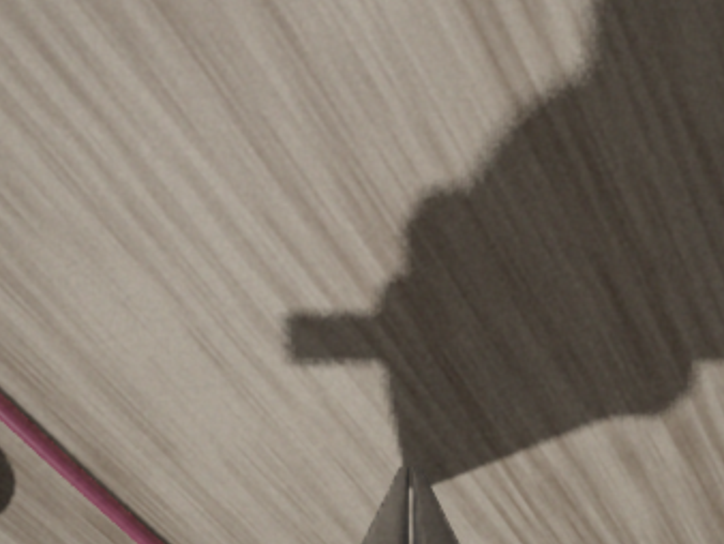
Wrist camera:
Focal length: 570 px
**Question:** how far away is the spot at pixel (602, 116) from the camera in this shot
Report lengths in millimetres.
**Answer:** 106 millimetres.

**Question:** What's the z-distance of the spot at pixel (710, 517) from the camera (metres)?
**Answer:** That's 0.15 metres.

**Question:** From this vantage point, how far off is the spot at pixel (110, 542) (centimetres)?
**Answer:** I'd say 17 centimetres.

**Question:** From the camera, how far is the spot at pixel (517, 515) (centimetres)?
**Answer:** Looks like 16 centimetres.

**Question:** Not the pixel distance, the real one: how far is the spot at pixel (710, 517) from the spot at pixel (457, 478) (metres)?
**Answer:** Around 0.07 metres.

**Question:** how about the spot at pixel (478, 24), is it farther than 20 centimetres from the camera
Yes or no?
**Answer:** no

